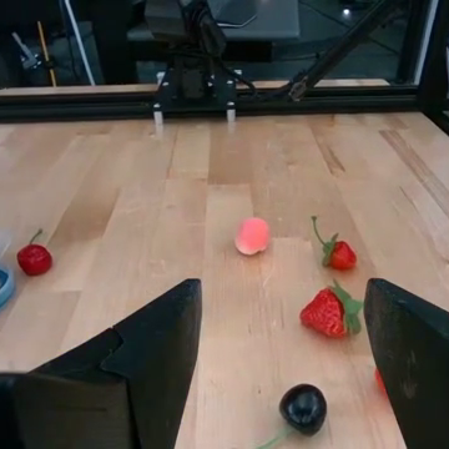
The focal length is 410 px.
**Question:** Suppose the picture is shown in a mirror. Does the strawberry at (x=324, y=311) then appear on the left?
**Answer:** yes

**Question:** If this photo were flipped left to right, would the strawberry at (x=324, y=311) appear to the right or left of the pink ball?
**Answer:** left

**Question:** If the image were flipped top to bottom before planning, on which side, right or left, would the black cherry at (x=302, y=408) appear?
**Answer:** right

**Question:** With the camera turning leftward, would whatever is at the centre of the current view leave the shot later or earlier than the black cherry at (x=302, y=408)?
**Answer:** later

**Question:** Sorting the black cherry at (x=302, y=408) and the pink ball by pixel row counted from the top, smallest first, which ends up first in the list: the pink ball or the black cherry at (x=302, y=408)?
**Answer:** the pink ball

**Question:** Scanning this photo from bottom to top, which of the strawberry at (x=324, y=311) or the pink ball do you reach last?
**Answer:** the pink ball

